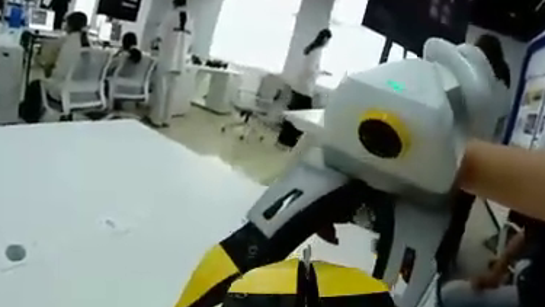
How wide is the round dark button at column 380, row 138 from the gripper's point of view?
23 mm
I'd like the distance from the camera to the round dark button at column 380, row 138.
137 mm
